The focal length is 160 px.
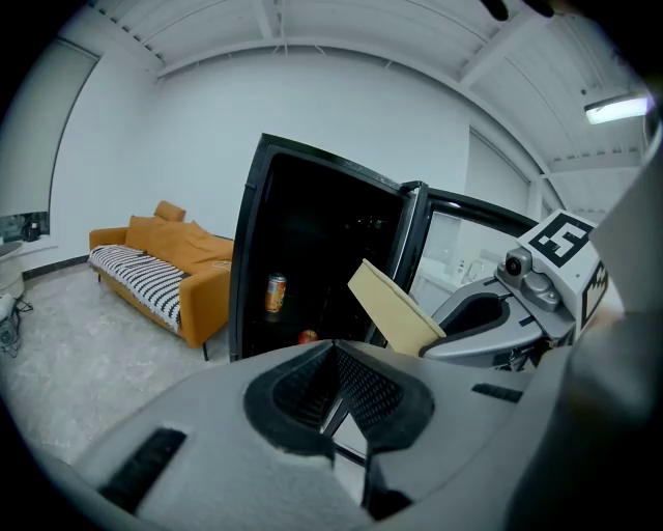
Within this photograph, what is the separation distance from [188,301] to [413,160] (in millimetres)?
1683

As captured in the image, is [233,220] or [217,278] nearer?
[217,278]

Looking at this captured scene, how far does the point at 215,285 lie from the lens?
29.53 inches

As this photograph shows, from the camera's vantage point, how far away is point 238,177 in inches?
40.53

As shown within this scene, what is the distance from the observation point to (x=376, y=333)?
350mm

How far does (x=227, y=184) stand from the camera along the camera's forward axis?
103.1 cm

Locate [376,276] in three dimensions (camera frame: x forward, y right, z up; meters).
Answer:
(0.180, 0.055, -0.016)

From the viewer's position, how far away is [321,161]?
0.267m

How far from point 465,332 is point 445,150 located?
1.621 meters

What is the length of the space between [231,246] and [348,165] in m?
1.045

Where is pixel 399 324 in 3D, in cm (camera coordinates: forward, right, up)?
(13.8, 6.7, -5.9)

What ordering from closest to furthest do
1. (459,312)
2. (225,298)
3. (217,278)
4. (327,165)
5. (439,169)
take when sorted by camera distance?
(459,312)
(327,165)
(217,278)
(225,298)
(439,169)

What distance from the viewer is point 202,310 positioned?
657mm

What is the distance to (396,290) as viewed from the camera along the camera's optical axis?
152mm

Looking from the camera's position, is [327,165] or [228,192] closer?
[327,165]

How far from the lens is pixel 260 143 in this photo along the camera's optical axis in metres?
0.231

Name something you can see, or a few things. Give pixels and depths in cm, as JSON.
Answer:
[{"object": "container", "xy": [393, 308], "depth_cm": 14.8}]

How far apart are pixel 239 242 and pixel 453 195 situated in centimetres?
43.6
